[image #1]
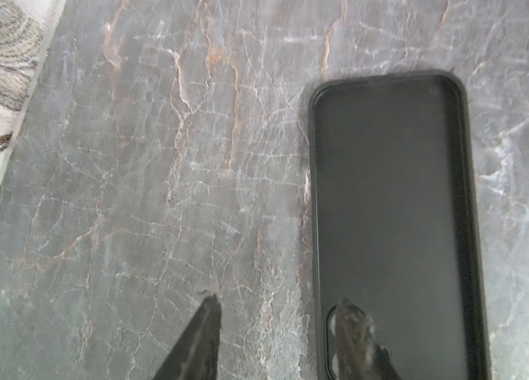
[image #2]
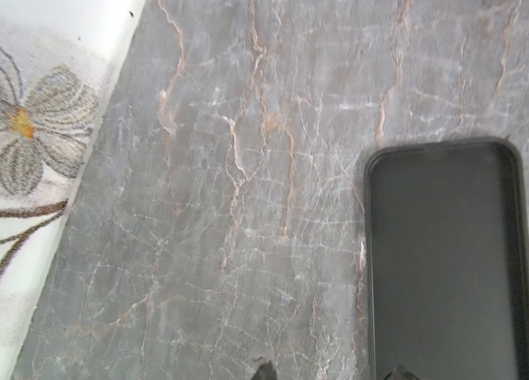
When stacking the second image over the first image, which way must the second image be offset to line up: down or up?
up
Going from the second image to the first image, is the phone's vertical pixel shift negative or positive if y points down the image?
negative
